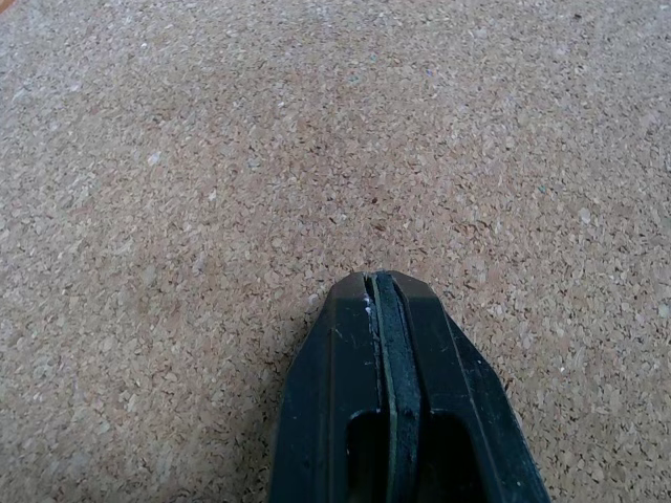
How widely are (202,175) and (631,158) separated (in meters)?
0.13

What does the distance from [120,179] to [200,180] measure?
0.02 m

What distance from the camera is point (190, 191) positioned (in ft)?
0.39

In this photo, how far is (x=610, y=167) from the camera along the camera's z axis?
121mm

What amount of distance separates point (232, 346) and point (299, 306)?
0.02 metres

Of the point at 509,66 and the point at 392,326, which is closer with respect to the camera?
the point at 392,326

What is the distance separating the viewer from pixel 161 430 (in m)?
0.09

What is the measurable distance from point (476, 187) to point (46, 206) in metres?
0.12

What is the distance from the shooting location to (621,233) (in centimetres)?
11.2

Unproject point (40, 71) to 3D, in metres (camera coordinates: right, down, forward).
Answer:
(-0.102, -0.063, 0.141)

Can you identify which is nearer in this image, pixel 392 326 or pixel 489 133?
pixel 392 326

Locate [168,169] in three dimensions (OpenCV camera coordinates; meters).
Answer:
(-0.050, -0.025, 0.123)

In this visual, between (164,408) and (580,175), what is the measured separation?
0.13m

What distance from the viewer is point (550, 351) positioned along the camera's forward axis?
0.324 feet

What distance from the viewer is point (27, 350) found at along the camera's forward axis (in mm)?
101

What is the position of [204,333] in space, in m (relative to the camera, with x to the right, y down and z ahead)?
(-0.032, 0.020, 0.102)

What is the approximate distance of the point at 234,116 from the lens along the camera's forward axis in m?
0.13

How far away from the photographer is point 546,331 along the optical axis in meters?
0.10

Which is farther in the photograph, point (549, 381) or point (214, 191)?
point (214, 191)

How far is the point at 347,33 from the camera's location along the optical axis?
0.480 feet

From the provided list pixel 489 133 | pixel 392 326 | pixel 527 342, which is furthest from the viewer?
pixel 489 133

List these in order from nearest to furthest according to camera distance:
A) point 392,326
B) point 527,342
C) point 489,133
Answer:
point 392,326 → point 527,342 → point 489,133

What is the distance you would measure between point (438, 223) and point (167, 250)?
7.4 cm
